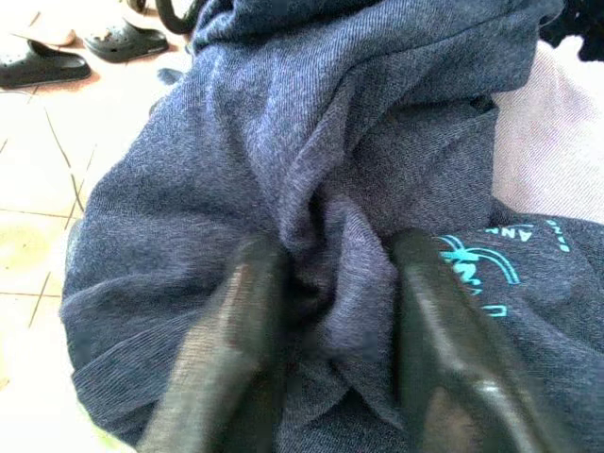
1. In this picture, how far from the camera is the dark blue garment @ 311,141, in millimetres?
About 81 mm from the camera.
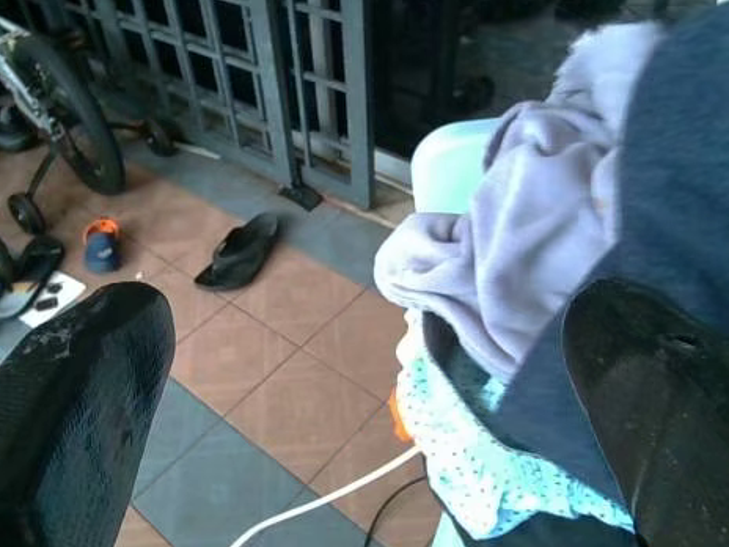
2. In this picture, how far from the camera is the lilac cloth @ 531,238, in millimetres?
About 263 mm from the camera.
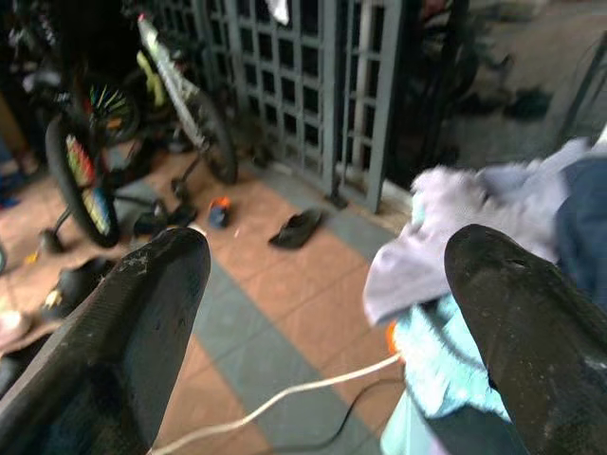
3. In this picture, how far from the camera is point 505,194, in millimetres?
About 349 mm from the camera.
